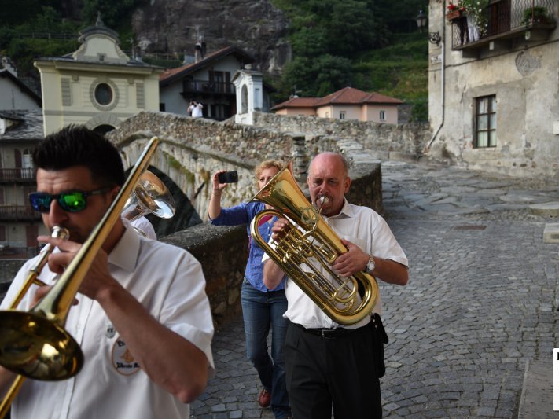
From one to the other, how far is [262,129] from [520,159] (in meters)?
7.71

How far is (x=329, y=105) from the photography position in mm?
35863

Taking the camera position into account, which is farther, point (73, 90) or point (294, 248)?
point (73, 90)

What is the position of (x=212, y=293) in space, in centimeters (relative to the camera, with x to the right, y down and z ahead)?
(-63, 79, 511)

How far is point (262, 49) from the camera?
58254 mm

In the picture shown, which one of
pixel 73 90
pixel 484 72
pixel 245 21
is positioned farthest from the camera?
pixel 245 21

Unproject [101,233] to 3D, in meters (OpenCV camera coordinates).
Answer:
(-0.46, 0.06, 1.40)

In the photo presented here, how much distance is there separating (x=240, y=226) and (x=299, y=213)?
9.78 feet

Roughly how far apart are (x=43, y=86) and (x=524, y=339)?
33.1 metres

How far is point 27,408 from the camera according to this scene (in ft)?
5.20

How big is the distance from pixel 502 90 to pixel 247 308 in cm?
1469

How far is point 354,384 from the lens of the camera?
2.53m

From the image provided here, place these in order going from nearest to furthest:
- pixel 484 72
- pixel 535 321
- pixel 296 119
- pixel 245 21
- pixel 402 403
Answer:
pixel 402 403 < pixel 535 321 < pixel 484 72 < pixel 296 119 < pixel 245 21

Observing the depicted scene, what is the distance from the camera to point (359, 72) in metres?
51.9

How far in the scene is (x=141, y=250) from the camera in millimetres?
1667

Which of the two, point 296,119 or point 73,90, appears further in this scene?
point 73,90

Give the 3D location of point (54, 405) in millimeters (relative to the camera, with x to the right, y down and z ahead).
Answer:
(-634, 552, 1539)

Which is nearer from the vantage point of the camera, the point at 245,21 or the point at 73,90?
the point at 73,90

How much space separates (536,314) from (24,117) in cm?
3585

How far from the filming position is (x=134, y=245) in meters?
1.64

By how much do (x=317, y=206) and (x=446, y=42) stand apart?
57.0 feet

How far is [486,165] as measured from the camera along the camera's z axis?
54.6 feet

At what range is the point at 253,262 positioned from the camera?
11.8 ft
